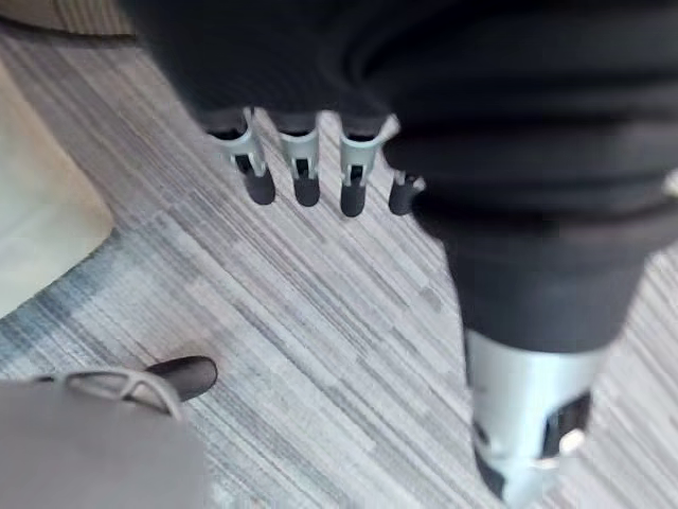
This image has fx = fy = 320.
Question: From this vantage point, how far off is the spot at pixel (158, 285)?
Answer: About 54.4 cm

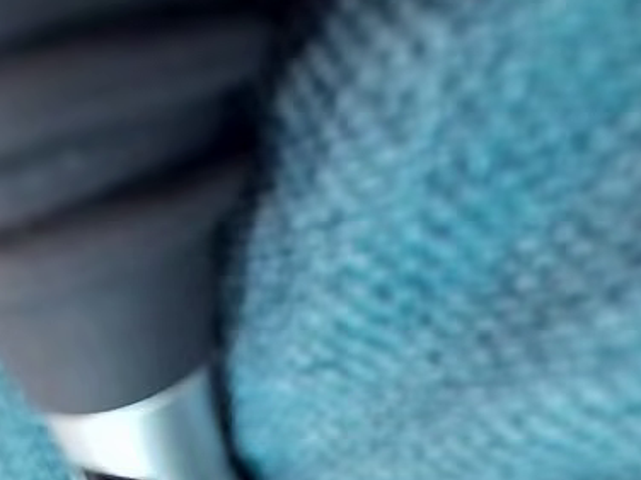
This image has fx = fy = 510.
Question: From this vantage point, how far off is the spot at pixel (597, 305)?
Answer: About 6.8 cm

